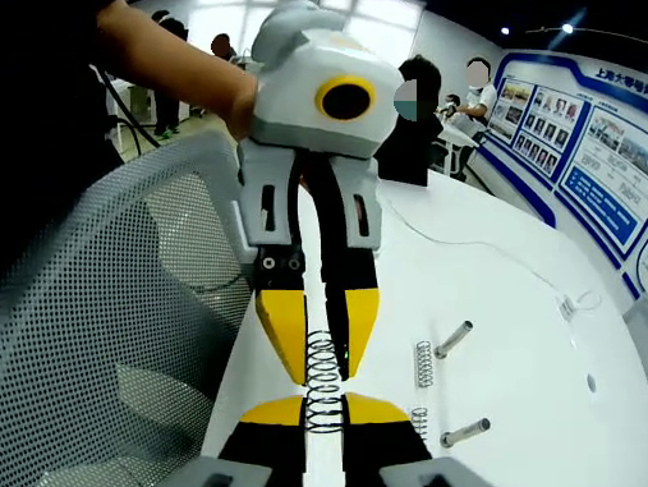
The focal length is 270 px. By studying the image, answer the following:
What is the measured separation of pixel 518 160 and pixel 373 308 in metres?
3.789

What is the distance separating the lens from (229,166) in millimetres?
272

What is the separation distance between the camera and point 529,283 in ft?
1.422

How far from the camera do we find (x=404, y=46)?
3.354 meters

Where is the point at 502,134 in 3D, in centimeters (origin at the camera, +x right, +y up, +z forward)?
(259.2, 166.8, 309.5)

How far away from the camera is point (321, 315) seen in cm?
27.8

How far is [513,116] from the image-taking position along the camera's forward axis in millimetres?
2832

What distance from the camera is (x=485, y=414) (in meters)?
0.210

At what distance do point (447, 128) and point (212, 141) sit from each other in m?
2.278

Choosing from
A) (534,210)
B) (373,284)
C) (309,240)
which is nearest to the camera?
(373,284)

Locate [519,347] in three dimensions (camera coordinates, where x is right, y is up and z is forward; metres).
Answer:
(0.286, -0.143, 0.295)

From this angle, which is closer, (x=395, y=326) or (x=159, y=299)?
(x=159, y=299)

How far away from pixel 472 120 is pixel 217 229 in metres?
2.715

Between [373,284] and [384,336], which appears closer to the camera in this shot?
[373,284]

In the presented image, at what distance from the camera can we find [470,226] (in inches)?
21.20

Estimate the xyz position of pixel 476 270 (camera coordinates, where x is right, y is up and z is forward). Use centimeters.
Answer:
(26.3, -4.1, 41.3)

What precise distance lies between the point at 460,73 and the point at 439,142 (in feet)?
8.666

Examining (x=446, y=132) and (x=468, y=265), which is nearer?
(x=468, y=265)

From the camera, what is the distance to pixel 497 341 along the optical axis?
0.972 ft

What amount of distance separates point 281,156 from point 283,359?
10.5 centimetres

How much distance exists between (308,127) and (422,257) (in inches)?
12.92

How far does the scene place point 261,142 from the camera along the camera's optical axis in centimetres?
13.8

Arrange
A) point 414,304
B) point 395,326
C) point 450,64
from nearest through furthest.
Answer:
point 395,326 < point 414,304 < point 450,64
